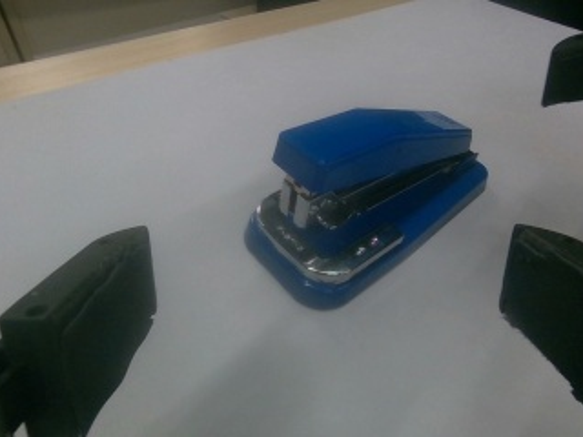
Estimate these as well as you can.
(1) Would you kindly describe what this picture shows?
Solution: A blue stapler rests on a plain white surface, with dark gripper fingers visible at the left and right edges and a light wooden strip in the background.
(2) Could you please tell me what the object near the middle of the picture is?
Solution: It is a blue stapler with shiny metal parts.
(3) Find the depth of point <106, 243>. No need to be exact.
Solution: roughly 8 cm
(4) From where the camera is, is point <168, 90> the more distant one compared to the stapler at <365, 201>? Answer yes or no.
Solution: yes
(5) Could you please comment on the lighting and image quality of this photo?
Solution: The photo is rather dim and slightly soft, with muted, grainy tones.
